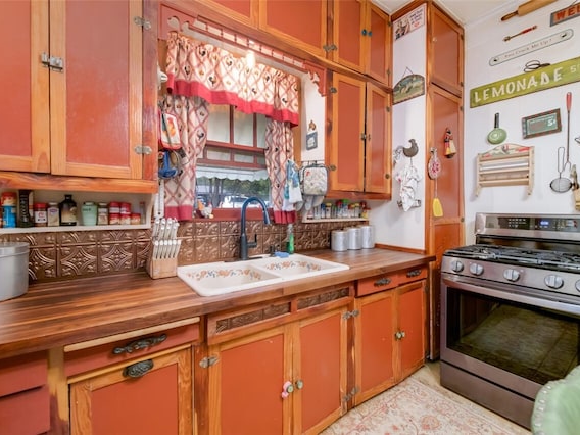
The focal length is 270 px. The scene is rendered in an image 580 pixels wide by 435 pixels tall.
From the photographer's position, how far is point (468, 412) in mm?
1733

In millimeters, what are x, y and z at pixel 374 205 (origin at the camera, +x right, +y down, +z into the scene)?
(795, -112, 2558)

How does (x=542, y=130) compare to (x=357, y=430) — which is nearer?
(x=357, y=430)

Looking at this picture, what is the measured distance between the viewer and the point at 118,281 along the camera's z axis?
1298 mm

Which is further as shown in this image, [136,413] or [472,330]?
[472,330]

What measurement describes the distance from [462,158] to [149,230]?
2584mm

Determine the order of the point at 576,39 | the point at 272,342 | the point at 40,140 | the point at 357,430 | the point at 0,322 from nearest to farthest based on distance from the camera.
the point at 0,322 → the point at 40,140 → the point at 272,342 → the point at 357,430 → the point at 576,39

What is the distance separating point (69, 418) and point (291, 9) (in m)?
2.28

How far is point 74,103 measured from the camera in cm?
107

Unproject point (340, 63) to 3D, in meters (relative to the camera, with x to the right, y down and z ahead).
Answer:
(0.37, -1.13, 1.99)

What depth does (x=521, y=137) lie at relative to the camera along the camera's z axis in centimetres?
214

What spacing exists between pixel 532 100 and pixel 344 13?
5.21 feet

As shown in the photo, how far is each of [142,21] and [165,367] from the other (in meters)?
1.46

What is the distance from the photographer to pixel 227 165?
2002mm

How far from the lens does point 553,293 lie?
1481 millimetres

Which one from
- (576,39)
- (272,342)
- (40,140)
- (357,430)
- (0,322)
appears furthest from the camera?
(576,39)

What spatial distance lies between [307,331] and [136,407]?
81 centimetres

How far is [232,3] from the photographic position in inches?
59.4

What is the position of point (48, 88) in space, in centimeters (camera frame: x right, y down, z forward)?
(-91, -49, 102)

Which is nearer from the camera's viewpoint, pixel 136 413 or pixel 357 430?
pixel 136 413

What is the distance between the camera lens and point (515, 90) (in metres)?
2.17

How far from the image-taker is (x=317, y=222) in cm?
228

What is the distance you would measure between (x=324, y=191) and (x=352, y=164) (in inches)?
14.8
